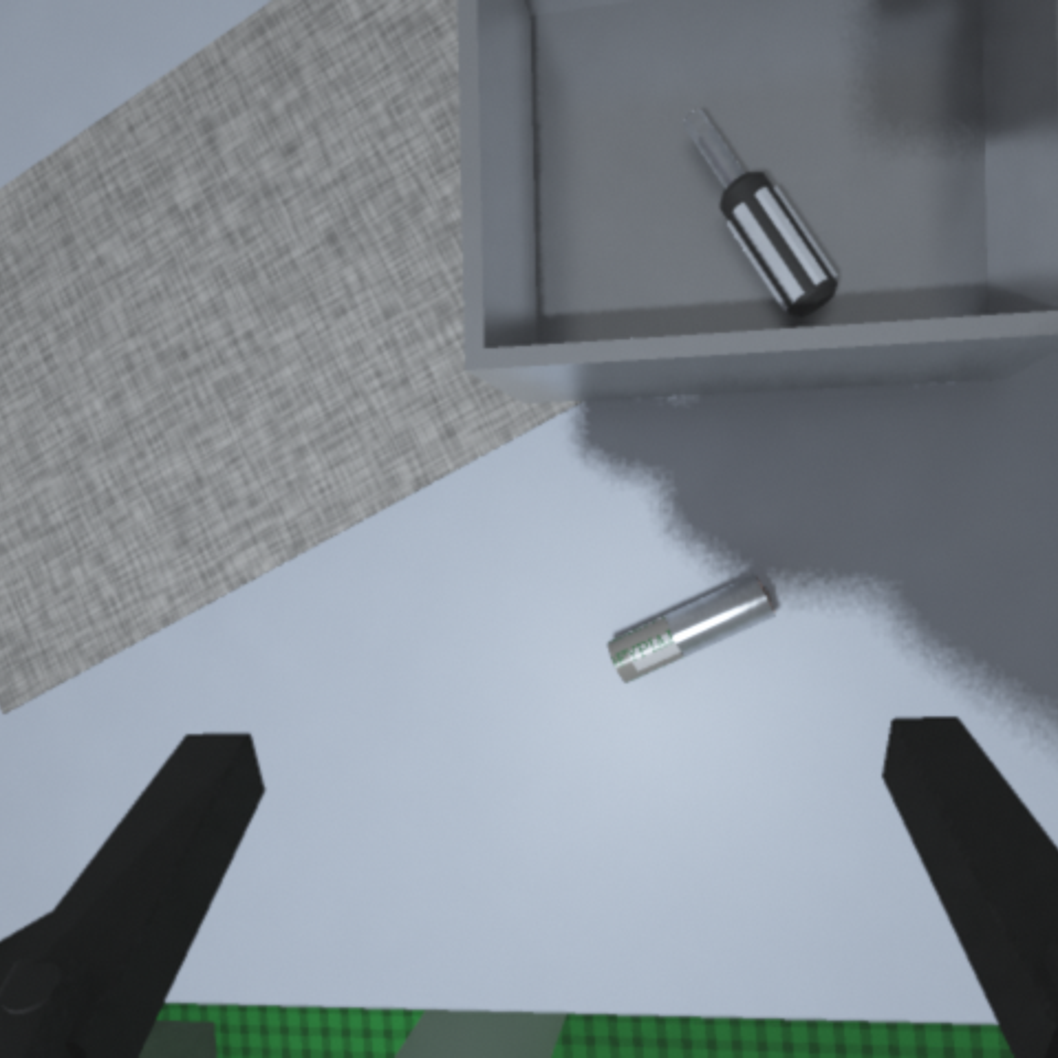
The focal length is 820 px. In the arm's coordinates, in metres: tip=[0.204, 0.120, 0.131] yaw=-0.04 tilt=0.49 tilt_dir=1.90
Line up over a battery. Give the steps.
Battery: pixel (691, 629)
Where the gripper would land: (687, 601)
Error right in the image ≈ 0.002 m
Error up in the image ≈ -0.009 m
Image right, in the arm's axes = (cos(yaw), sin(yaw)) = (cos(-0.04), sin(-0.04)) = (0.999, -0.040)
Image up, in the arm's axes = (-sin(yaw), cos(yaw)) = (0.040, 0.999)
Move = error right × image right + error up × image up = 0.002 × (0.999, -0.040) + (-0.009) × (0.040, 0.999) = (0.002, -0.009) m
Target = tip + move = (0.204, 0.120) + (0.002, -0.009) = (0.206, 0.111) m
Distance to move = √(0.002² + (-0.009)²) = 0.009 m
Lined up already (within 0.02 m)? 0.009 < 0.02, so yes
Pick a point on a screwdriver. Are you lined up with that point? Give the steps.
Screwdriver: pixel (765, 228)
Where the gripper would land: (687, 601)
Error right in the image ≈ 0.033 m
Error up in the image ≈ 0.139 m
Image right, in the arm's axes = (cos(yaw), sin(yaw)) = (cos(-0.04), sin(-0.04)) = (0.999, -0.040)
Image up, in the arm's axes = (-sin(yaw), cos(yaw)) = (0.040, 0.999)
Move = error right × image right + error up × image up = 0.033 × (0.999, -0.040) + 0.139 × (0.040, 0.999) = (0.039, 0.138) m
Target = tip + move = (0.204, 0.120) + (0.039, 0.138) = (0.243, 0.258) m
Distance to move = √(0.039² + 0.138²) = 0.143 m
Lined up (within 0.02 m)? 0.143 ≥ 0.02, so no
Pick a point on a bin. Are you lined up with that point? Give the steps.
Bin: pixel (851, 139)
Where the gripper would land: (687, 601)
Error right in the image ≈ 0.067 m
Error up in the image ≈ 0.178 m
Image right, in the arm's axes = (cos(yaw), sin(yaw)) = (cos(-0.04), sin(-0.04)) = (0.999, -0.040)
Image up, in the arm's axes = (-sin(yaw), cos(yaw)) = (0.040, 0.999)
Move = error right × image right + error up × image up = 0.067 × (0.999, -0.040) + 0.178 × (0.040, 0.999) = (0.074, 0.175) m
Target = tip + move = (0.204, 0.120) + (0.074, 0.175) = (0.278, 0.295) m
Distance to move = √(0.074² + 0.175²) = 0.190 m
Lined up (within 0.02 m)? 0.190 ≥ 0.02, so no
